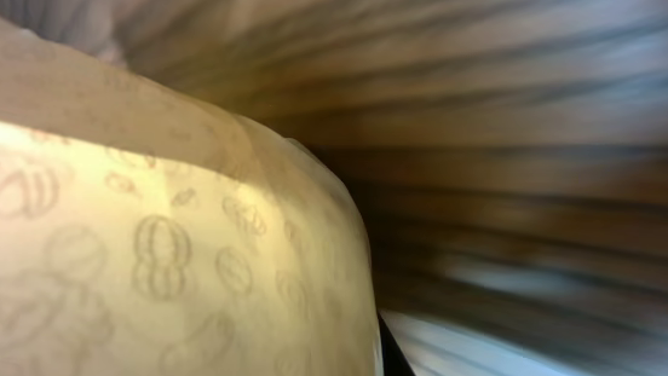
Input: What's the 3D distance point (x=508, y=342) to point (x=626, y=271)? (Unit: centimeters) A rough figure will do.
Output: Roughly 3 cm in a straight line.
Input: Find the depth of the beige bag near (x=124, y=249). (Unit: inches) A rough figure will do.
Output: Maybe 2 in.
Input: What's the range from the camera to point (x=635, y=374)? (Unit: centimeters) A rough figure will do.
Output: The camera is 7 cm from point (x=635, y=374).
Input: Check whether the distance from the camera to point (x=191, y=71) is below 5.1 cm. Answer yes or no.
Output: No
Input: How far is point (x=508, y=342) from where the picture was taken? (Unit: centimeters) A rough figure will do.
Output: The depth is 8 cm.
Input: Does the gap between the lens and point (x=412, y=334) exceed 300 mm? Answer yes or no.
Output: No
